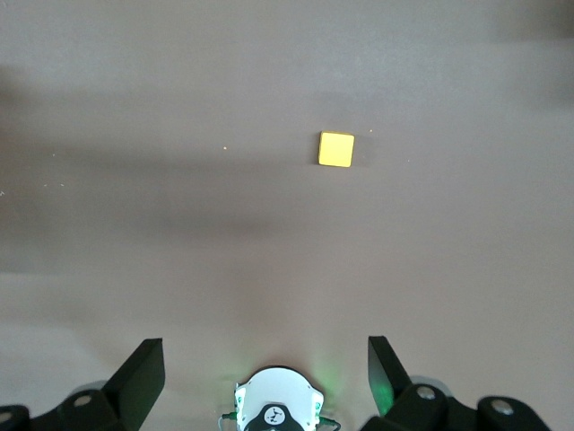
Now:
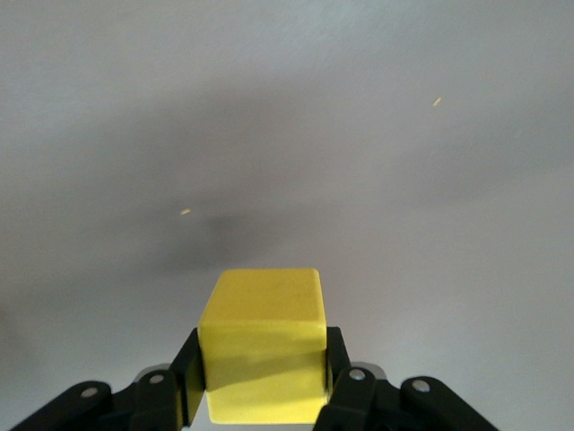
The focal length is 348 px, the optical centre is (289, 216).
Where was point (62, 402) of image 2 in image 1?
on the gripper
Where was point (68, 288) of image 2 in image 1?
[136, 173]
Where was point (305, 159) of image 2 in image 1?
[297, 140]
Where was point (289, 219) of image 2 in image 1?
[278, 171]
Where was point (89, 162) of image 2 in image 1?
[184, 104]
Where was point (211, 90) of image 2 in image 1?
[261, 89]
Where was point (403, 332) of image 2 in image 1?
[323, 268]
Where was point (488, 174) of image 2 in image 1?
[390, 180]
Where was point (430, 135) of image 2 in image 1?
[364, 148]
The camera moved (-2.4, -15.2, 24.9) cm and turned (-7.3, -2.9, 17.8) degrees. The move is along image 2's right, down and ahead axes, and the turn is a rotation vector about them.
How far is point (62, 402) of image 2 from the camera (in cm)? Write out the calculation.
Match in image 1: it moves with the camera, so can't triangulate
Estimated depth ~ 10.1 cm
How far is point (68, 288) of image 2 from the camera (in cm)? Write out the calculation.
Match in image 1: (136, 173)
Lens distortion: small
With the camera's turn undone = (136, 173) rotated by (7.3, 2.9, -17.8) degrees = (142, 176)
Shift in y = 176 - 288 = -112 px
Pixels from centre = 176 - 216 = -40 px
Depth = (focal length * move down - pixels from centre * move ahead) / shift = (348 * (-15.2) - (-40) * 24.9) / (-112) = (-5289.6 - (-996)) / (-112) = -4293.6 / (-112) = 38.3 cm
